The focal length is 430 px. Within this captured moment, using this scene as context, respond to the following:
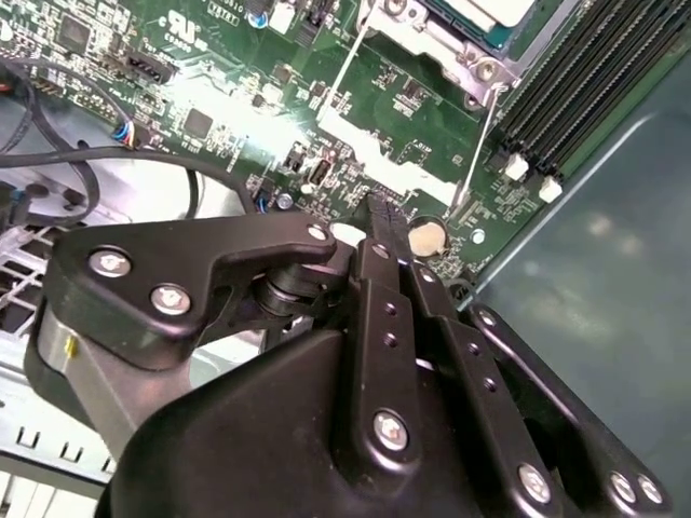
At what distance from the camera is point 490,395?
0.081 m

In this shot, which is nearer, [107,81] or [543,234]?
[107,81]

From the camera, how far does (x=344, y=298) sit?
0.349ft

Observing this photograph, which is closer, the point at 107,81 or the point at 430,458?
the point at 430,458

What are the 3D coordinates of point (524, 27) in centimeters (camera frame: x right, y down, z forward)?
(7.2, -9.2, 16.9)

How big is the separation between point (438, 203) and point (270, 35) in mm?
108

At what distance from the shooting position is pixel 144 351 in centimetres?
6.7

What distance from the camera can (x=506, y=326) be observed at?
120mm

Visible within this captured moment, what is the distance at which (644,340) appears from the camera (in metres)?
0.158

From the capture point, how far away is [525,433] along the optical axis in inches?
2.99

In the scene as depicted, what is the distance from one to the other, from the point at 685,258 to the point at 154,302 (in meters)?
0.162

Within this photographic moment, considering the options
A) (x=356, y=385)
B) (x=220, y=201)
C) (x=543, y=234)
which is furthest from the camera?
(x=220, y=201)

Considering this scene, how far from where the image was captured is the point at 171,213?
0.234m

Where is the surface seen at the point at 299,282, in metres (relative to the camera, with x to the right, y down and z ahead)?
(-0.011, 0.006, 0.108)

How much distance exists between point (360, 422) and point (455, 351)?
1.43 inches

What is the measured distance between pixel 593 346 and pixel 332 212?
130mm

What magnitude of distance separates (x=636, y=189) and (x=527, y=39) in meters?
0.075

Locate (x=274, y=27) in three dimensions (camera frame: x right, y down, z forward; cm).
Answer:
(-2.6, -8.5, 15.8)

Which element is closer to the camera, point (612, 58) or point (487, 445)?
point (487, 445)

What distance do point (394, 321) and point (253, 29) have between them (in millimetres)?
145

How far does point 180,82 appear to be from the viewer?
18.6 centimetres

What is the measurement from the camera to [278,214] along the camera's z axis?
113 millimetres

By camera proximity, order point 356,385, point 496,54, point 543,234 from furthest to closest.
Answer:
point 543,234 → point 496,54 → point 356,385
